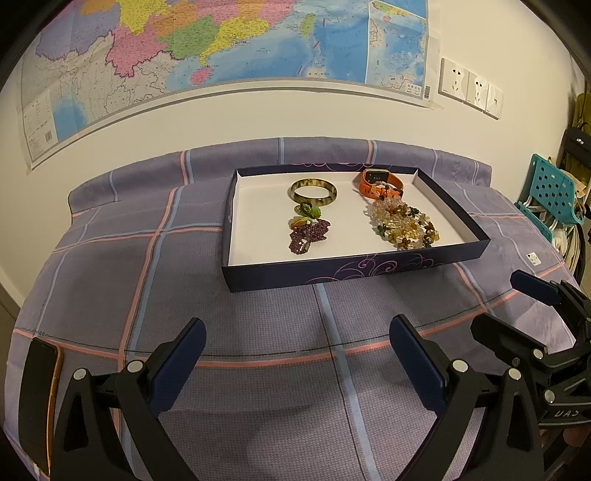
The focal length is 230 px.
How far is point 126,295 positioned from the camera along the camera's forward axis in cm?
17.4

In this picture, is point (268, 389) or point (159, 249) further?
point (159, 249)

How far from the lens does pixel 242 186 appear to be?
1.012 feet

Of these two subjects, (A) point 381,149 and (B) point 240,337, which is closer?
(B) point 240,337

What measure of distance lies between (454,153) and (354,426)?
0.589 meters

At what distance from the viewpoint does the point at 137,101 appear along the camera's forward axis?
25.2 centimetres

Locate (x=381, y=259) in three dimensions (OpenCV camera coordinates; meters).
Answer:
(0.073, 0.003, 0.185)

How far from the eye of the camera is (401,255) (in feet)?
0.612

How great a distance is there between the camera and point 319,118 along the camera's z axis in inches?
13.73

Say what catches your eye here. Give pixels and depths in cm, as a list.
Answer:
- tray [354,272]: 19.2 cm

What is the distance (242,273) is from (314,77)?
1.123 feet

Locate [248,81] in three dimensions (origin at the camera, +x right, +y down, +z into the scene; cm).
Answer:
(-7.8, -28.3, 28.3)

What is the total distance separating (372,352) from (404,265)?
9.1 cm

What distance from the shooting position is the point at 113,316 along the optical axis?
6.13 inches

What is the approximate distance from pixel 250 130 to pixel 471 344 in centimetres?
42.9

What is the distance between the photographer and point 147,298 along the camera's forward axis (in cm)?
17.6

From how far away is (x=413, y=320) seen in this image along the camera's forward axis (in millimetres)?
169

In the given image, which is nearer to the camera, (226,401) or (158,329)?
(226,401)
